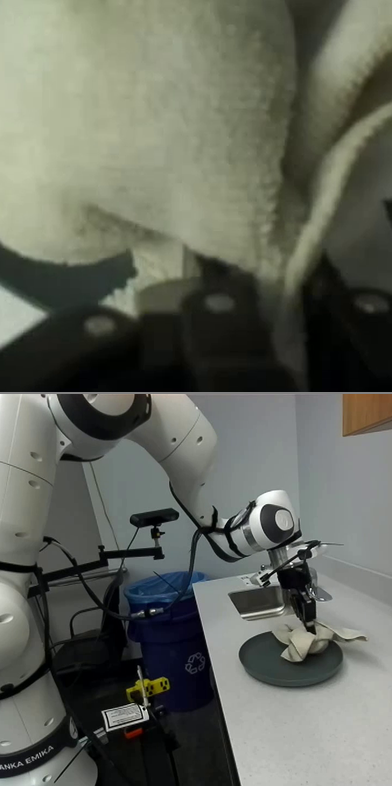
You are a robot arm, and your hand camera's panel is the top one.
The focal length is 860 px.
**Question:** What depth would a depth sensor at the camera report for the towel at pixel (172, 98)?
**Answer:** Around 0.148 m.

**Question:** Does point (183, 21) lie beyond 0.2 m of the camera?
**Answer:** nope

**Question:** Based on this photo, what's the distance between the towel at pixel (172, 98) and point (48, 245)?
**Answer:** 0.043 m or so.

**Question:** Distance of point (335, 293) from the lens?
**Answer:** Close to 0.137 m.

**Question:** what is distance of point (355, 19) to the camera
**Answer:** Roughly 0.152 m.

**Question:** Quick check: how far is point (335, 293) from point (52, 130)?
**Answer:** Best guess: 0.057 m.

